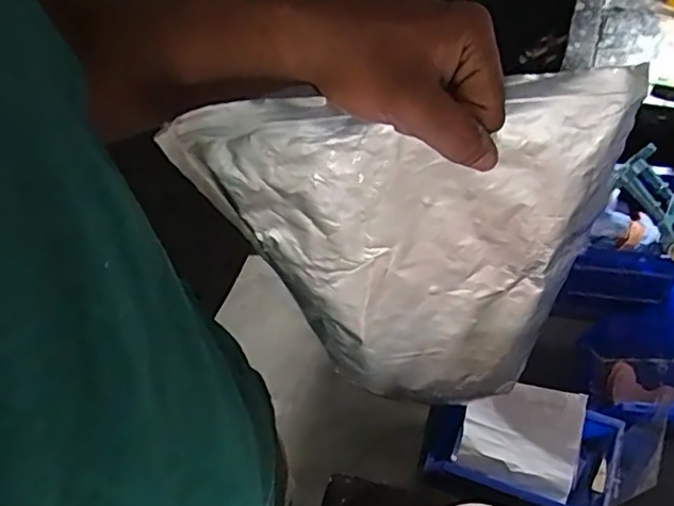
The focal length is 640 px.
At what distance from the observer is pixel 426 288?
0.416 m

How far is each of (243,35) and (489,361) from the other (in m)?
0.281

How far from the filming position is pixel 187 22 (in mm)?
351

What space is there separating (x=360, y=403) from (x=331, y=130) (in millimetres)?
1103

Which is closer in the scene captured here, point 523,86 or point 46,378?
point 46,378

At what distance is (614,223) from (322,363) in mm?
855

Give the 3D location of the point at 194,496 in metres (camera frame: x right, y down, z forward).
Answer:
(-0.056, 0.096, 0.255)

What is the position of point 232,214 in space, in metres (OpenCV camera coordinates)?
(-0.063, -0.023, 0.395)

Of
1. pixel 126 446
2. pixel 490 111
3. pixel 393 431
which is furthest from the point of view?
pixel 393 431

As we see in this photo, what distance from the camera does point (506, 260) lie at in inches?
15.44

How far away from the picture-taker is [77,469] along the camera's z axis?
20.5 cm

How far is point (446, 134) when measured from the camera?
30.0 cm

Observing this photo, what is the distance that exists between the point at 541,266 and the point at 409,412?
3.254 ft

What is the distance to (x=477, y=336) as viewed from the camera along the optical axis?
0.445m

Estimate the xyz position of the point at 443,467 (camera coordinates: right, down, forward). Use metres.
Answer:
(0.103, 0.206, 0.602)

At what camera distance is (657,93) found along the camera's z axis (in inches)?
26.64

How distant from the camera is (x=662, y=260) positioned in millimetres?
608

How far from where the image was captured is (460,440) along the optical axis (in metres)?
0.585

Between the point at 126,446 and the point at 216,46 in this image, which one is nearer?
the point at 126,446

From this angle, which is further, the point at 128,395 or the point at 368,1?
the point at 368,1

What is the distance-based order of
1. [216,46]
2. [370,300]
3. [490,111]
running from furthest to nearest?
[370,300] → [216,46] → [490,111]

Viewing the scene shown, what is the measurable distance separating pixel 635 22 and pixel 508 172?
53.7cm

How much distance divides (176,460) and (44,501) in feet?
0.188
